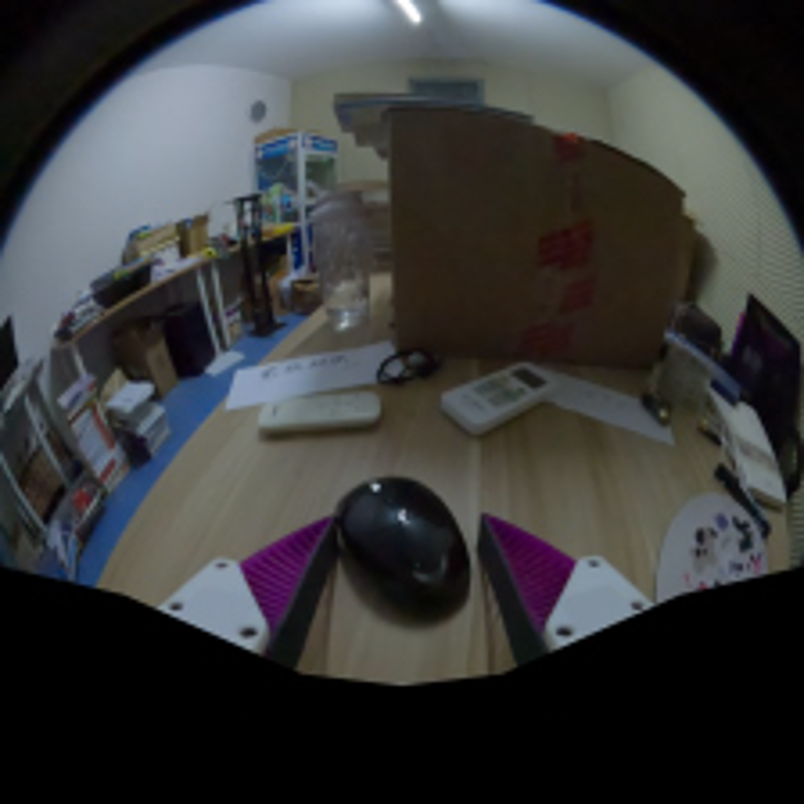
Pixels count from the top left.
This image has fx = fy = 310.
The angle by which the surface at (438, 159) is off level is 89°.
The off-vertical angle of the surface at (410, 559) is 66°.
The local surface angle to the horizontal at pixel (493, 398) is 1°.
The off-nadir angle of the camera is 54°.
